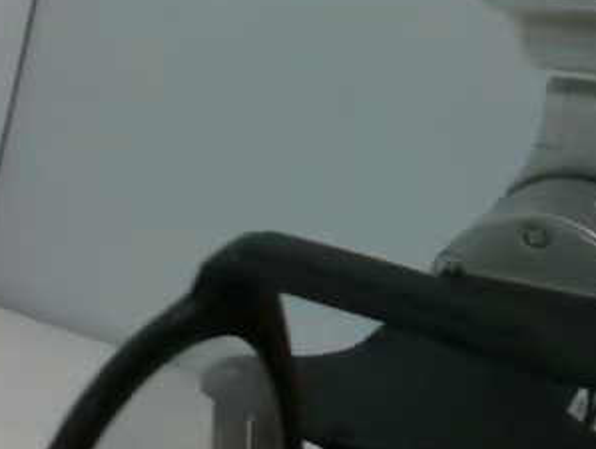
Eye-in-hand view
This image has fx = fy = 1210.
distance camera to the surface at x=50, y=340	0.805 m
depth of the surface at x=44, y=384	0.717 m
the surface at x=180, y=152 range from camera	0.805 m
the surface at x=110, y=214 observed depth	0.822 m
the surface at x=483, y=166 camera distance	0.765 m
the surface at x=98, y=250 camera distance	0.827 m
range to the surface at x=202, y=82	0.796 m
